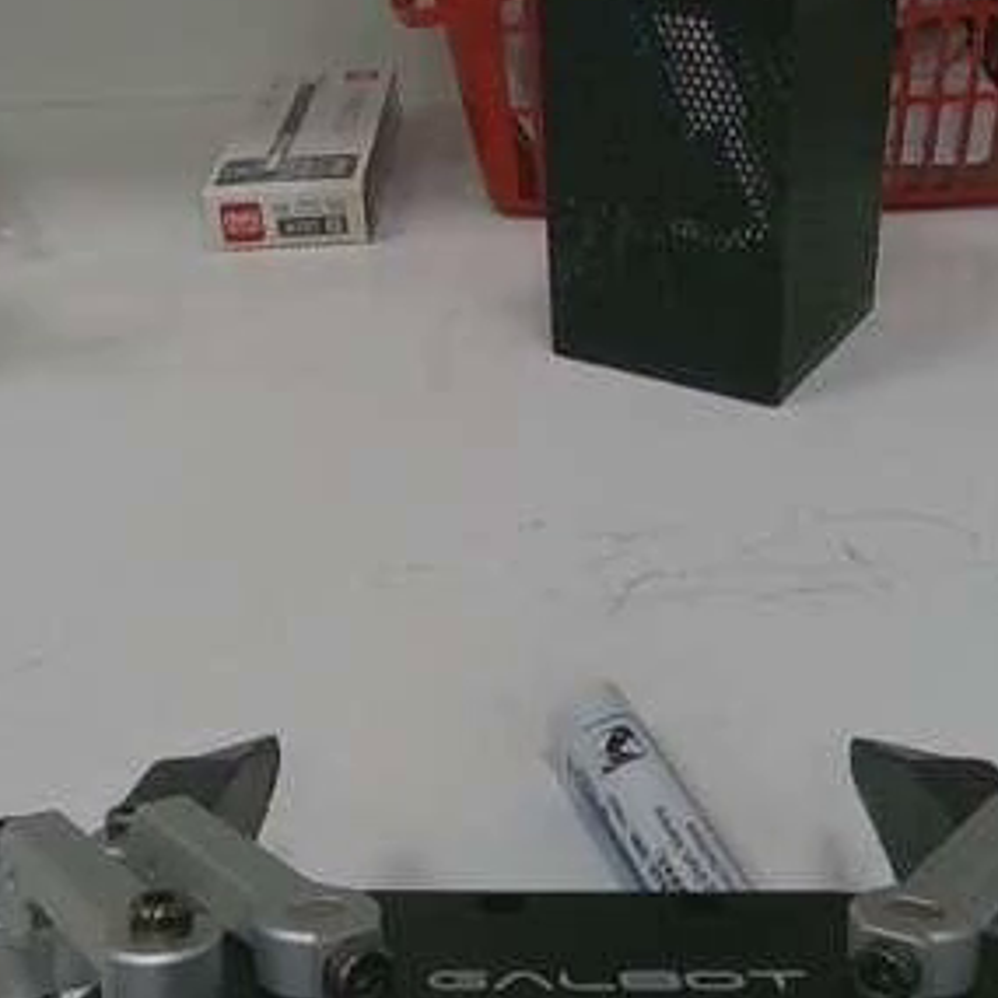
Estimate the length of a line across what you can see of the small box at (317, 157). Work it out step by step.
Physical span ≈ 5.9 cm
Opposite edges: (222, 157), (379, 157)
Apparent span = 379 - 222 = 157 px
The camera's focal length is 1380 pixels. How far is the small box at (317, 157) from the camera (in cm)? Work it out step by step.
Depth = focal length * physical span / apparent span = 1380 * 5.9 / 157 = 51.9 cm
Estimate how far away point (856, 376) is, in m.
0.379
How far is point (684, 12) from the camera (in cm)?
32.6
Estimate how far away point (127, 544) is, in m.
0.331
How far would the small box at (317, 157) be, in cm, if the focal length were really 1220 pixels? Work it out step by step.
Depth = focal length * physical span / apparent span = 1220 * 5.9 / 157 = 45.8 cm
